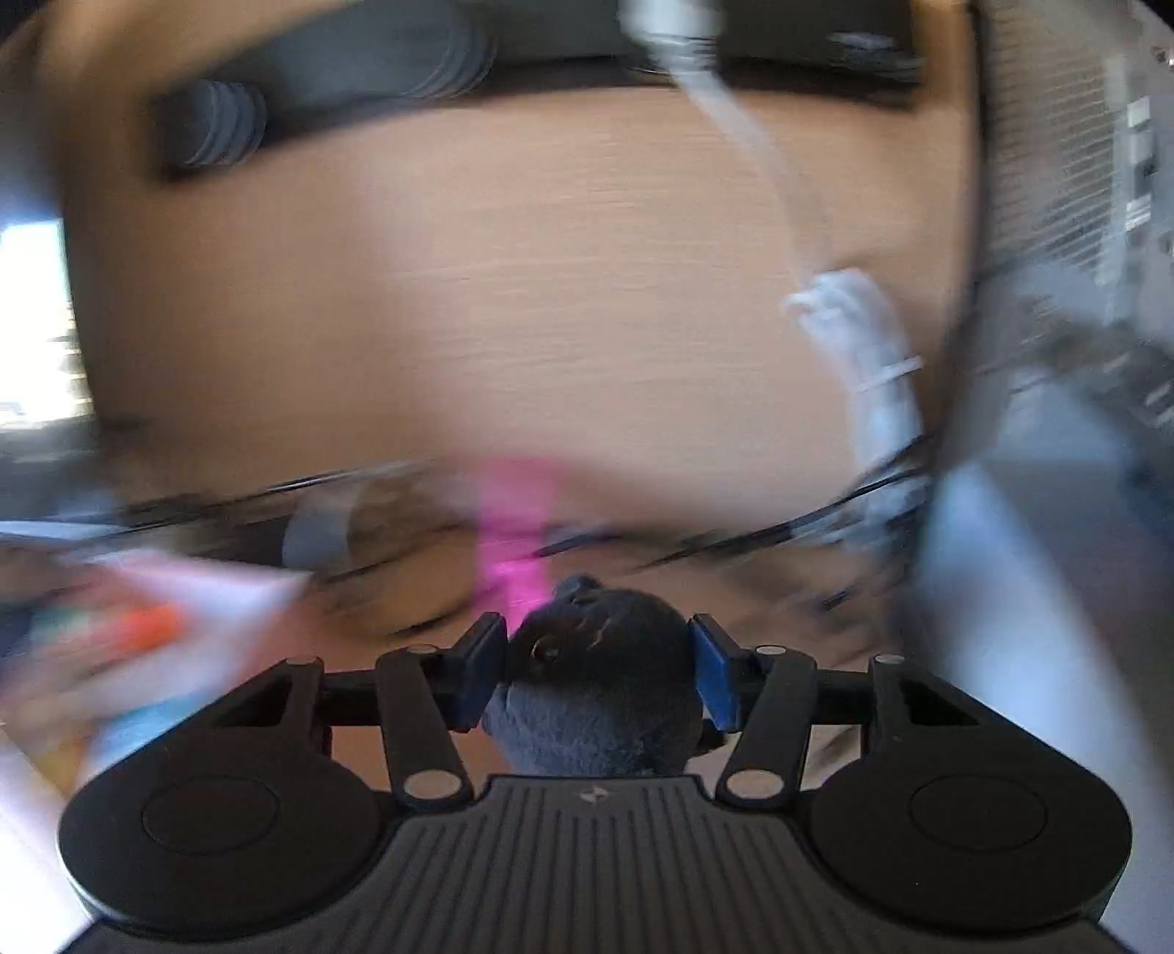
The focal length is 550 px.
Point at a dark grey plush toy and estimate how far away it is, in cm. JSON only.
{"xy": [596, 693], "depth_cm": 11.3}
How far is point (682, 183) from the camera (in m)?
0.264
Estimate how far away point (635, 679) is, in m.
0.115
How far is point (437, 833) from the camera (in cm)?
4.8
